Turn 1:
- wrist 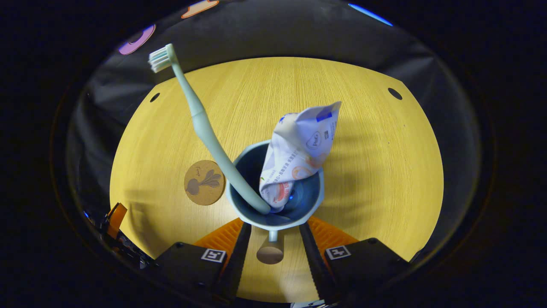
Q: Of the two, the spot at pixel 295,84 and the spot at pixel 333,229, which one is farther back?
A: the spot at pixel 295,84
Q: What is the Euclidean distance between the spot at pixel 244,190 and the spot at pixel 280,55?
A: roughly 0.449 m
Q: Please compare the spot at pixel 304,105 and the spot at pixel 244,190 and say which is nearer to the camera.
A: the spot at pixel 244,190
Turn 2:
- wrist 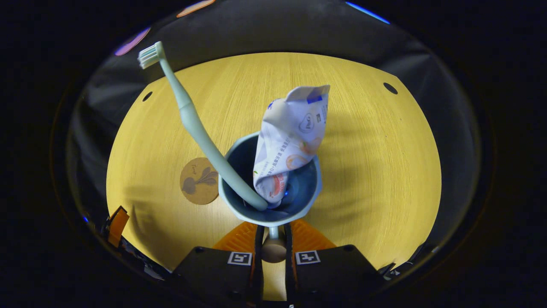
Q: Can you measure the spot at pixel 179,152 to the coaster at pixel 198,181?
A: roughly 0.081 m
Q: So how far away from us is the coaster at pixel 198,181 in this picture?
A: roughly 0.183 m
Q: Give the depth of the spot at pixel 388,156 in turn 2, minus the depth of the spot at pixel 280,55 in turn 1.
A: -0.144 m
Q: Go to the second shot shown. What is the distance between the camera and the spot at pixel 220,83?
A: roughly 0.250 m
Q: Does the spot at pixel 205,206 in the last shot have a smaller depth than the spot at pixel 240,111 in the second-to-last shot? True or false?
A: true
